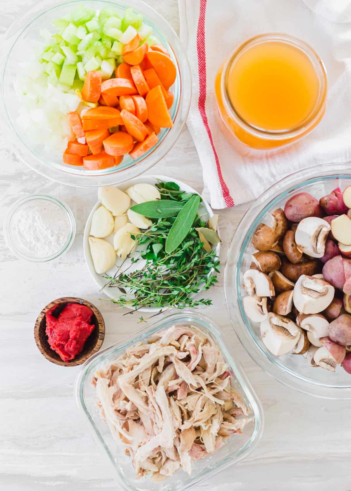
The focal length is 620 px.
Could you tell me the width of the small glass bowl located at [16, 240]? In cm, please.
Looks like 7.4cm.
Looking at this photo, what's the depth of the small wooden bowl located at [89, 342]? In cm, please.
63.4cm.
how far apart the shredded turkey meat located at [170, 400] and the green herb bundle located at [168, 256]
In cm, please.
My estimate is 13.6cm.
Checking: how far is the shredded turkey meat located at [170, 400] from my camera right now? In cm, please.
About 57.8cm from the camera.
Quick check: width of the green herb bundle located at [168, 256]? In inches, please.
My estimate is 3.6in.
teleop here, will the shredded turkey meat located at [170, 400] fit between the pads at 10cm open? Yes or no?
no
